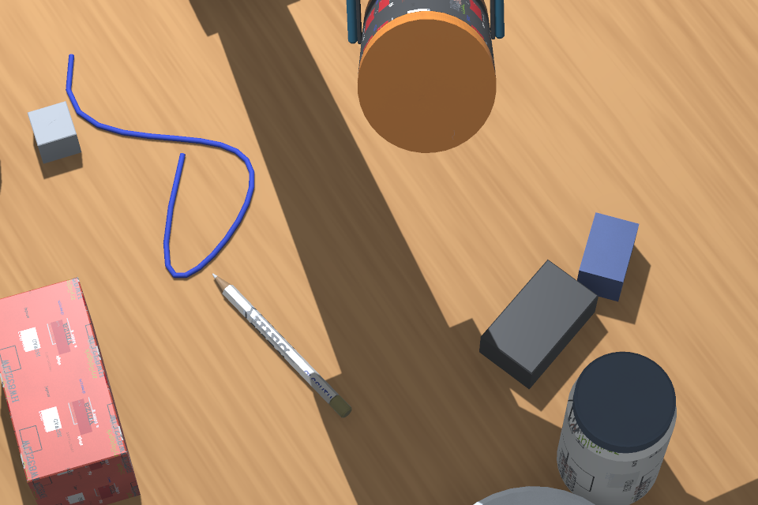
Q1. Next, the distance between the jar @ (617,428) and the box @ (62,399). I need it in meters.
A1. 0.33 metres.

Q2. Depth estimate for the spot at pixel (605,461), please. I need it in meters.
A2. 1.26 metres.

Q3. closest to cam between the jar @ (617,428) and the spot at pixel (557,99)?
A3. The jar @ (617,428).

Q4. Estimate how far the spot at pixel (335,408) lies from the spot at pixel (67,400) in the physical scene. I need it in meters.
A4. 0.18 metres.

Q5. camera to the spot at pixel (67,400) distance pls
I need it in meters.
A5. 1.29 metres.

